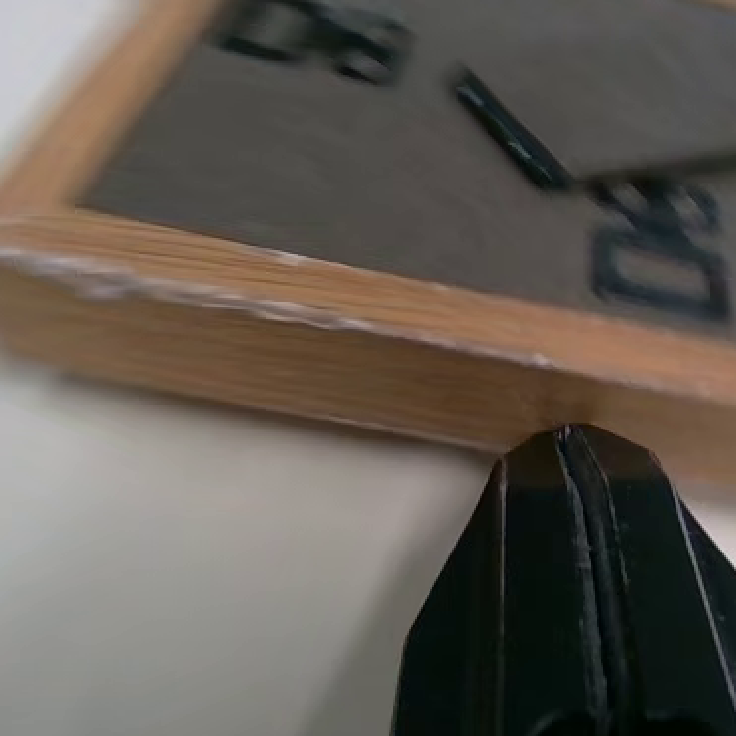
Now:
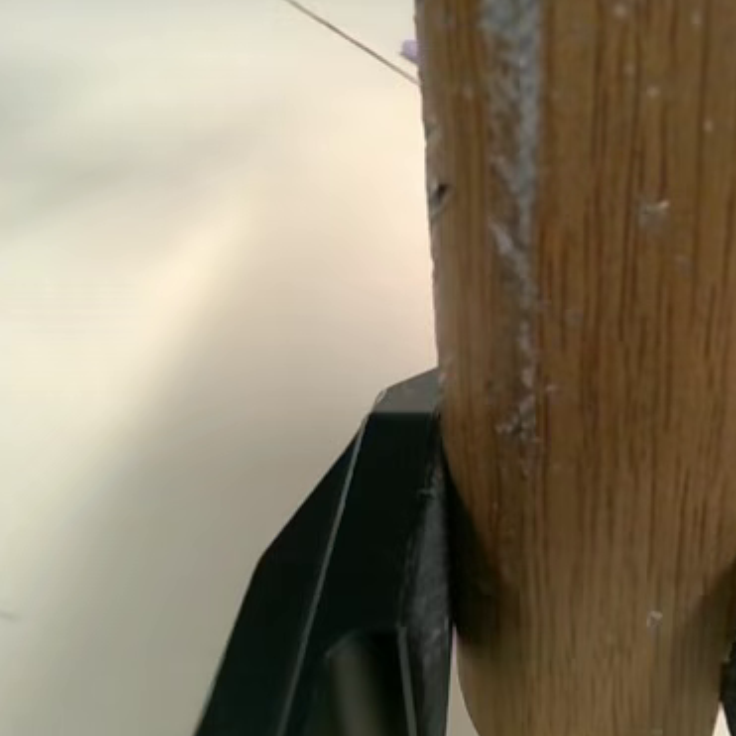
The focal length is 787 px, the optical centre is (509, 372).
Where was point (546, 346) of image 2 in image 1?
moved
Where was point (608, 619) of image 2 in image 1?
moved
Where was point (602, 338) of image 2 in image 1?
moved
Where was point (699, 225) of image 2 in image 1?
moved
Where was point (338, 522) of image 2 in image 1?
on the gripper
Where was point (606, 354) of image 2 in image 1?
moved
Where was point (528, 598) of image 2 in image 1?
moved
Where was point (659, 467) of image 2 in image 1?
moved
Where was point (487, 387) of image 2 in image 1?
moved
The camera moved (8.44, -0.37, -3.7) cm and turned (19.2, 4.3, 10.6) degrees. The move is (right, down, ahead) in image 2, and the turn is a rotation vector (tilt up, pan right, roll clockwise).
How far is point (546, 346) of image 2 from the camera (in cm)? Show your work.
In image 1: it moved, so can't triangulate
Estimated depth ≈ 6.0 cm
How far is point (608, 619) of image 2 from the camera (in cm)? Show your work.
In image 1: it moved, so can't triangulate
Estimated depth ≈ 7.2 cm
